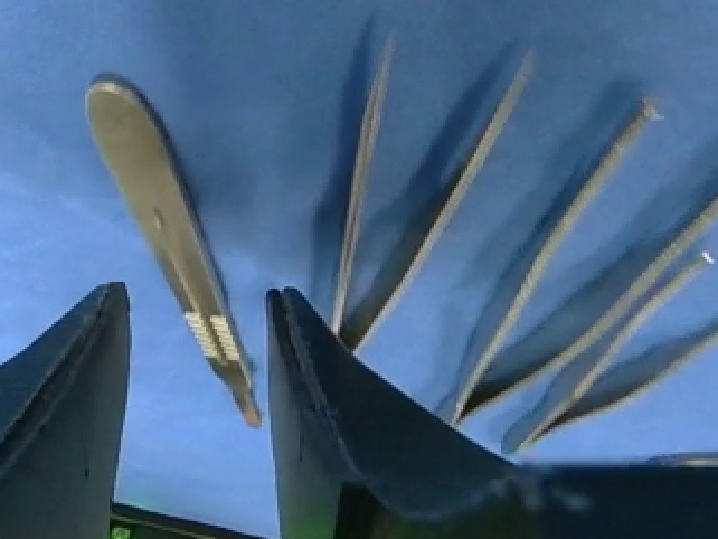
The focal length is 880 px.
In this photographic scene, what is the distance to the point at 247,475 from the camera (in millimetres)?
294

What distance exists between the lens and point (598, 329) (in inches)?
6.72

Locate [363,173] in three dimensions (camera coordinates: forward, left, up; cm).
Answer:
(13.4, 0.0, 1.5)

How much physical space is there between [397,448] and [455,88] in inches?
2.11

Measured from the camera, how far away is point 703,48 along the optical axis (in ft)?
0.350

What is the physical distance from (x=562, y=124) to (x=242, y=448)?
0.579 ft

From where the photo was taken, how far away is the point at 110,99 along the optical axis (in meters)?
0.126

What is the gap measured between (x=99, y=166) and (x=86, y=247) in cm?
3.1

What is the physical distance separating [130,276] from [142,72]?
0.066 m

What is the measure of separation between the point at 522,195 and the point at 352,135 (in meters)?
0.028

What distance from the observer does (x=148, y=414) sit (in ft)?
0.834

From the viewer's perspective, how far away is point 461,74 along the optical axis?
11.4 centimetres

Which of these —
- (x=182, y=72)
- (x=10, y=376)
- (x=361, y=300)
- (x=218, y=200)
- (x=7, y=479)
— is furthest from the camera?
(x=361, y=300)

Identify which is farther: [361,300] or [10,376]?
[361,300]

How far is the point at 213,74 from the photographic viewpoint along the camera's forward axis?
120 millimetres

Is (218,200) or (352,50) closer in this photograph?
(352,50)

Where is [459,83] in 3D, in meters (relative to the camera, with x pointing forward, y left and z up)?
(0.116, -0.013, 0.024)

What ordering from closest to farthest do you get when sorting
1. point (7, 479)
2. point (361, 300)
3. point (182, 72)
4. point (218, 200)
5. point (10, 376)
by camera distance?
point (7, 479)
point (10, 376)
point (182, 72)
point (218, 200)
point (361, 300)

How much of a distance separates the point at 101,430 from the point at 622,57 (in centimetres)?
8.0

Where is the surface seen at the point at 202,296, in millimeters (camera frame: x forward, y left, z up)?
(175, 31, -5)

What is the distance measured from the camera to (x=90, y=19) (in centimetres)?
11.2

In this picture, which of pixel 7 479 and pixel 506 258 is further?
pixel 506 258

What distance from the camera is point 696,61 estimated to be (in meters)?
0.109
